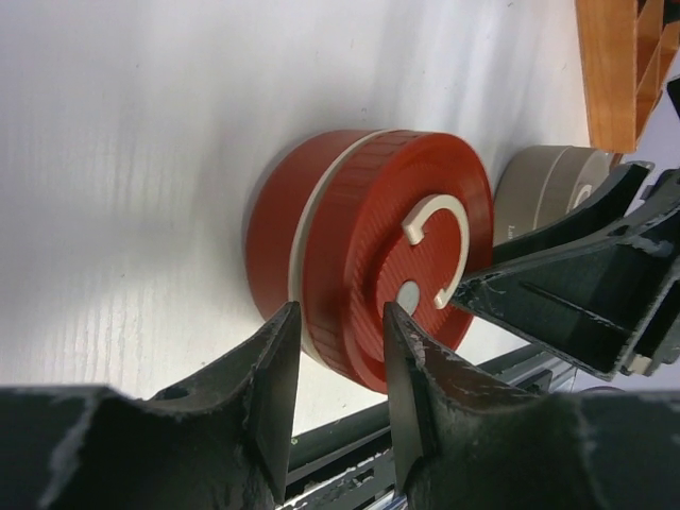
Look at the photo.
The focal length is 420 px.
I want to know how far the point at column 375, row 120 is from the camera. The depth is 229 mm.
Let me check the distance from the point at column 233, row 193 to the point at column 375, row 120. About 96 mm apart.
Need to know if the point at column 386, row 34 is further from the camera than the point at column 469, row 58. no
I'd like to know which is nearer the camera: the point at column 27, row 138 or the point at column 544, row 338. Going with the point at column 27, row 138.
At what distance from the camera does the point at column 11, row 164 appear? Roughly 121 mm from the viewpoint.
